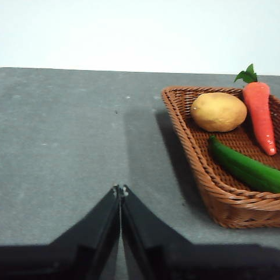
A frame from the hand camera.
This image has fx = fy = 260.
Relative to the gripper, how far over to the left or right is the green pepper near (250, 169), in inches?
right 5.9 in

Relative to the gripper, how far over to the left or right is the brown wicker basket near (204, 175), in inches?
right 3.2 in

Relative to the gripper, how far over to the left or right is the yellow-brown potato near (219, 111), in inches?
right 5.7 in

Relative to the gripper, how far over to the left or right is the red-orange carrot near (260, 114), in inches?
right 8.3 in

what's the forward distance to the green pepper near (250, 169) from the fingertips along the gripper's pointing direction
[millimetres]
~160 mm

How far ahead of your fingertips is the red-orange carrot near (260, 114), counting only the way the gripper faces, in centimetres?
~27.6 cm

